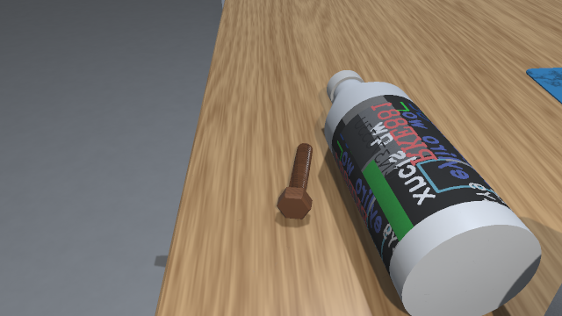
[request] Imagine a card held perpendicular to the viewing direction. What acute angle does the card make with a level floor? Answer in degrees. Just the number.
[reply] 55
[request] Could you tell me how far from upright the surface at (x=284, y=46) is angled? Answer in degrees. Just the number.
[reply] 90
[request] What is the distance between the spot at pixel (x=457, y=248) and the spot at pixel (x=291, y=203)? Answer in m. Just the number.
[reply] 0.110
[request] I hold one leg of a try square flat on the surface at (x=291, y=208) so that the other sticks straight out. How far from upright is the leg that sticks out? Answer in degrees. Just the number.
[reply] 90
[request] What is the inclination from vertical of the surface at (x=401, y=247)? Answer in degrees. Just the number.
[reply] 23
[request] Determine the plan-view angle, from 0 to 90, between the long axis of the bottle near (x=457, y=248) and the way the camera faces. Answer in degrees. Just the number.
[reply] 8
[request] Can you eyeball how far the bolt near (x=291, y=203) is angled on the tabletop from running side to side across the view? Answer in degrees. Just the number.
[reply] 81
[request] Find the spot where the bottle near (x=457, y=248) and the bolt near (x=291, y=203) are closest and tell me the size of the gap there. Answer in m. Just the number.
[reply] 0.013
